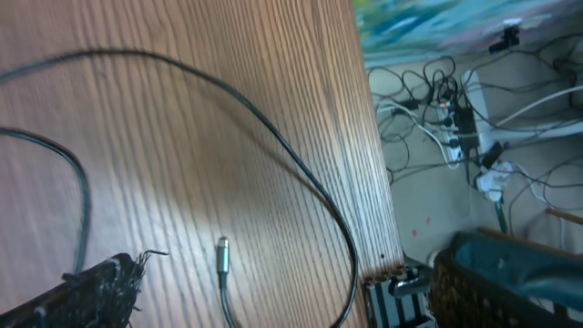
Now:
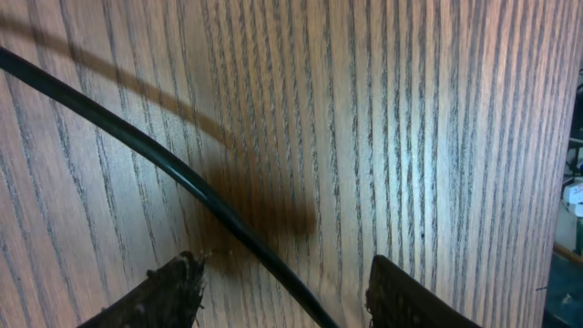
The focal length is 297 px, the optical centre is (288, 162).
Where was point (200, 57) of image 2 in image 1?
[223, 63]
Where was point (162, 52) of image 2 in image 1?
[209, 62]
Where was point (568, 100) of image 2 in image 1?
[360, 68]
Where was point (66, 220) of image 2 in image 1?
[177, 127]
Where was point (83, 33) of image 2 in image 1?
[182, 57]
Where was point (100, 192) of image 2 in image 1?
[189, 115]
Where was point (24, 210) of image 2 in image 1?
[161, 123]
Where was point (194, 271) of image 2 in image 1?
on the gripper
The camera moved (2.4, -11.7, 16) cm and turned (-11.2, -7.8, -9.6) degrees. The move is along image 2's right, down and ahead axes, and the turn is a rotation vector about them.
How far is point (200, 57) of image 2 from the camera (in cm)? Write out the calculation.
Same point in image 1: (223, 63)
Lens distortion: small
Without the rotation = (223, 63) rotated by (11.2, 7.8, 9.6) degrees = (284, -11)
Parallax in x = 284 − 200 = 84 px
Pixels from centre = 284 − 288 = -4 px
Depth = (focal length × move right − pixels from centre × move ahead) / parallax = (297 × 2.4 − (-4) × 16) / 84 = (712.8 − (-64)) / 84 = 776.8 / 84 = 9.2 cm
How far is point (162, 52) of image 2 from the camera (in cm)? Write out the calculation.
Same point in image 1: (209, 62)
Lens distortion: small
Without the rotation = (209, 62) rotated by (11.2, 7.8, 9.6) degrees = (270, -14)
Parallax in x = 270 − 162 = 108 px
Pixels from centre = 270 − 288 = -18 px
Depth = (focal length × move right − pixels from centre × move ahead) / parallax = (297 × 2.4 − (-18) × 16) / 108 = (712.8 − (-288)) / 108 = 1000.8 / 108 = 9.3 cm
